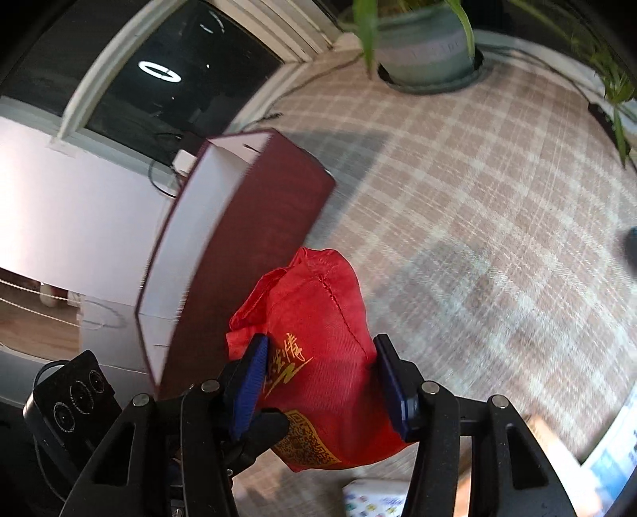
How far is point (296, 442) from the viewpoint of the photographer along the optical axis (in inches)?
3.66

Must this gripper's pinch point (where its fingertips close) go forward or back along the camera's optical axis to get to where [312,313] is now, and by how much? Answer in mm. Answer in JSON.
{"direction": "back", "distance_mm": 24}

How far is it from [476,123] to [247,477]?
1.625 ft

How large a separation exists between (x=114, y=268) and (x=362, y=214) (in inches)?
20.64

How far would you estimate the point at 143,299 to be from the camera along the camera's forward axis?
324mm

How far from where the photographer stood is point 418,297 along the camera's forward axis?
0.182 metres

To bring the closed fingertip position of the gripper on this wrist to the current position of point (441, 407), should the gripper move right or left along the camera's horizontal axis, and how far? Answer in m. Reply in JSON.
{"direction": "right", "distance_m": 0.037}

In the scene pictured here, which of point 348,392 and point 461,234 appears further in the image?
point 461,234

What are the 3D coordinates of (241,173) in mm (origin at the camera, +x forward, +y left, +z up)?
(353, 124, 162)

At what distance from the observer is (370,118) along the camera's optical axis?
0.839 feet

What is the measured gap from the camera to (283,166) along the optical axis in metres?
0.208

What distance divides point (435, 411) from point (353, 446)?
0.045 meters

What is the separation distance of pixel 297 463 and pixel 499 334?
155 millimetres

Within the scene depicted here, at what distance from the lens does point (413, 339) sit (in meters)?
0.177

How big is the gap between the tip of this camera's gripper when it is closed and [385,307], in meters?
0.087

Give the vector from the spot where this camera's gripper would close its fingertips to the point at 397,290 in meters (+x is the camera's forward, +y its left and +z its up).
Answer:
(0.064, -0.063, 0.024)

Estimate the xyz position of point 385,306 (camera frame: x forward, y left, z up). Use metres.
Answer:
(0.196, -0.055, -0.025)

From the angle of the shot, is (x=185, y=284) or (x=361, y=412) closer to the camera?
(x=361, y=412)

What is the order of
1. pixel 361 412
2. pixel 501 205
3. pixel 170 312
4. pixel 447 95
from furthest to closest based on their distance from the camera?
pixel 170 312 → pixel 447 95 → pixel 501 205 → pixel 361 412

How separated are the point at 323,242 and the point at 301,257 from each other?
134mm

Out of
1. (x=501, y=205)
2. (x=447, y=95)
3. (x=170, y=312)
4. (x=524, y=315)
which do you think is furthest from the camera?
(x=170, y=312)

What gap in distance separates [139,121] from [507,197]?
592 mm

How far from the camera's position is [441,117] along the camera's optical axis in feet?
0.654

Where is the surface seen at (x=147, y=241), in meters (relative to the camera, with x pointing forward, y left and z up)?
(0.433, 0.370, 0.073)

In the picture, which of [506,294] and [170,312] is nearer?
[506,294]

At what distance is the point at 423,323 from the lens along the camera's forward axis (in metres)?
0.175

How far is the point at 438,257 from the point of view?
0.179 meters
